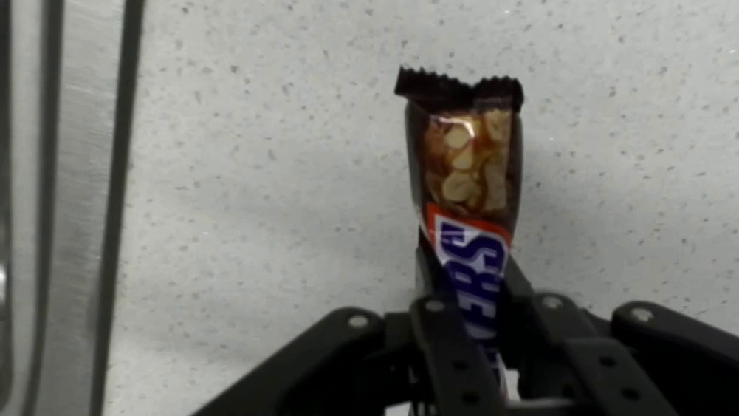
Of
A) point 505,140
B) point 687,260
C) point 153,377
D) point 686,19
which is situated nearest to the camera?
point 505,140

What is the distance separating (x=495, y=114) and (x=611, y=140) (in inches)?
4.38

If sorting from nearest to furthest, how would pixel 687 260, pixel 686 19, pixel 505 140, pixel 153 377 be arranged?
pixel 505 140 → pixel 686 19 → pixel 687 260 → pixel 153 377

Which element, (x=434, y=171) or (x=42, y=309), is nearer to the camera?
(x=434, y=171)

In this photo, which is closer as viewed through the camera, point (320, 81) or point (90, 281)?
point (320, 81)

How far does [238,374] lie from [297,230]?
0.089 m

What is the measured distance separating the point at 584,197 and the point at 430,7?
10.5cm

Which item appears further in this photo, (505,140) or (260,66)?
(260,66)

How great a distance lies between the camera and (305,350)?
10.9 centimetres

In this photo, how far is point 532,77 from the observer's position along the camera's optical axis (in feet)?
0.713

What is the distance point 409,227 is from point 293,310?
0.071 meters

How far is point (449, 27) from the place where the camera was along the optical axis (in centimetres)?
21.0

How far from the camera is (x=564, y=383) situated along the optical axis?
0.336 feet

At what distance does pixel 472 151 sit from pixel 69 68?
0.547ft

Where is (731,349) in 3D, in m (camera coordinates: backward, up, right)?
(-0.106, -0.028, 0.071)

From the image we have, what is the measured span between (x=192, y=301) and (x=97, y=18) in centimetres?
12.9

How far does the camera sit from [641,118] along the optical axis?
22.4cm

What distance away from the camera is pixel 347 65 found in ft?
0.707

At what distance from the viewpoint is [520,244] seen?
24.6cm

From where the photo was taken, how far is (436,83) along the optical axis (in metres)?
0.149

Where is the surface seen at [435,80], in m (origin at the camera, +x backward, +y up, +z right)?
(-0.150, 0.035, 0.018)

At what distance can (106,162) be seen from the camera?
0.227 metres

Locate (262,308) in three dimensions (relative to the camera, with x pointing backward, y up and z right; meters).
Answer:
(-0.259, -0.049, -0.052)
